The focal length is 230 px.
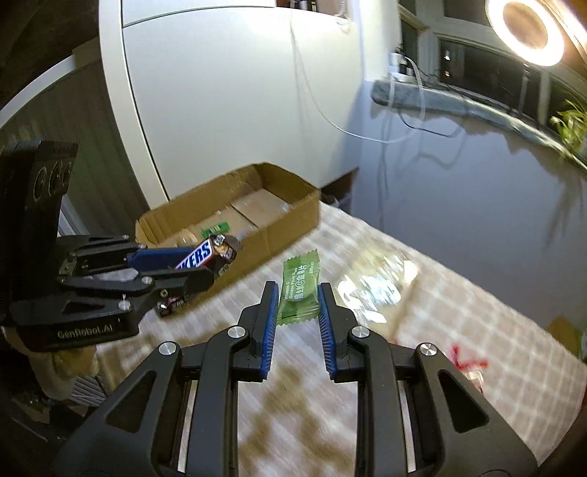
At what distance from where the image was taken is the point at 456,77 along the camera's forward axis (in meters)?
0.781

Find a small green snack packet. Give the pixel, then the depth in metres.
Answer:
(298, 289), 0.119 metres

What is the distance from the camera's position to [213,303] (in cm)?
25.8

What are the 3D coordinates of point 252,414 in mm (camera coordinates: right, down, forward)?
(-40, 172, 157)

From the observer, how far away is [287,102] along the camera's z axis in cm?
45.7

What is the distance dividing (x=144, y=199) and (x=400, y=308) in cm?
42.4

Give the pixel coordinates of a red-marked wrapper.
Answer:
(475, 377)

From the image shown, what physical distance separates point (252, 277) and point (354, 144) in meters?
0.598

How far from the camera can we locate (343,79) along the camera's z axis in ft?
1.725

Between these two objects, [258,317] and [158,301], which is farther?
[158,301]

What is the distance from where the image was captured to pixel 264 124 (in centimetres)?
44.9

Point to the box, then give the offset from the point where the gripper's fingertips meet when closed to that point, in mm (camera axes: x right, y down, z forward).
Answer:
[293,217], offset (-3, -56, 168)

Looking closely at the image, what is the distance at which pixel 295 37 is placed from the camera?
37.0 centimetres

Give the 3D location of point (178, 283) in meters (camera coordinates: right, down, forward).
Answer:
(-0.073, 0.032, 0.126)

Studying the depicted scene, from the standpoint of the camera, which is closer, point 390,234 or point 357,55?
point 357,55

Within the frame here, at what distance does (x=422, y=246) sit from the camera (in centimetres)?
72.3

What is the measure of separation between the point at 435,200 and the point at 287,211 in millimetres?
555

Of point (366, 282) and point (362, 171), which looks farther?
point (362, 171)

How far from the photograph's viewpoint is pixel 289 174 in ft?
1.199

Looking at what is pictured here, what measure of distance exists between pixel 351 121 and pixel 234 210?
48.2 centimetres
